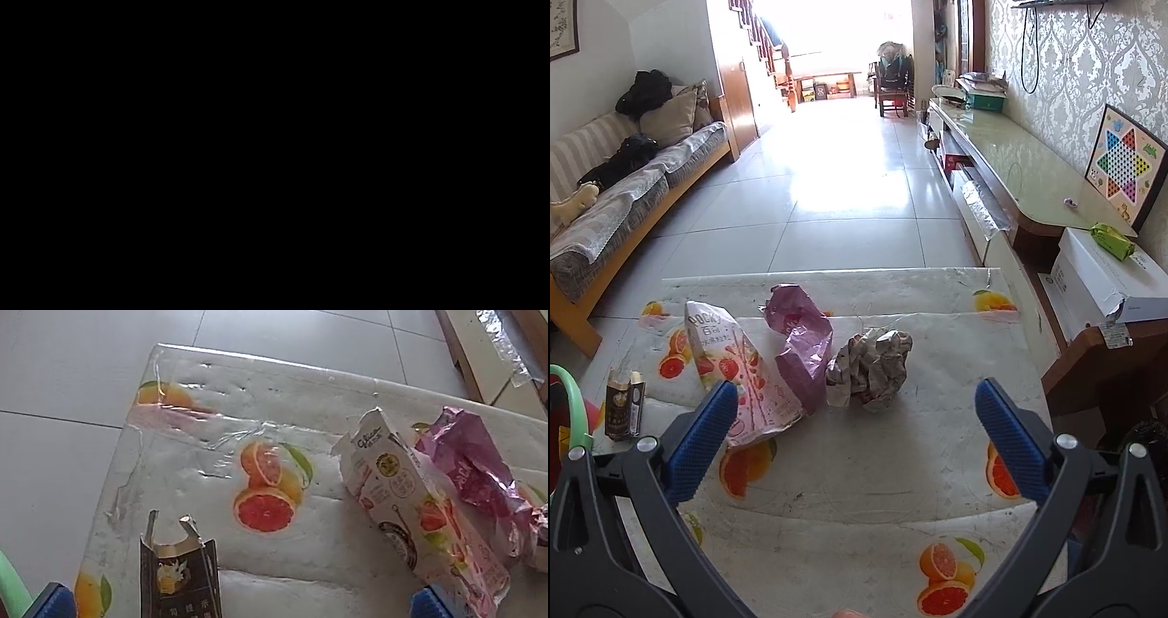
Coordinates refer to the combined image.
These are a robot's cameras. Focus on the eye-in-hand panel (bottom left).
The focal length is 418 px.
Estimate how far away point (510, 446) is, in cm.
35.5
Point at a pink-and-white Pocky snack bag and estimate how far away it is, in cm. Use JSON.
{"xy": [424, 522], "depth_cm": 22.6}
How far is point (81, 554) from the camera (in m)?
0.694
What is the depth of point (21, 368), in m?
0.937
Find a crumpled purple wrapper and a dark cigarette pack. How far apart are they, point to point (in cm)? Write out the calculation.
Crumpled purple wrapper: pixel (468, 472), depth ≈ 30.0 cm
Dark cigarette pack: pixel (181, 600), depth ≈ 22.4 cm
Gap in the image plane ≈ 22.6 cm
Depth gap = 30.0 - 22.4 = 7.6 cm
Total distance = √(gap in the image plane² + depth gap²) = √(22.6² + 7.6²) = 23.8 cm
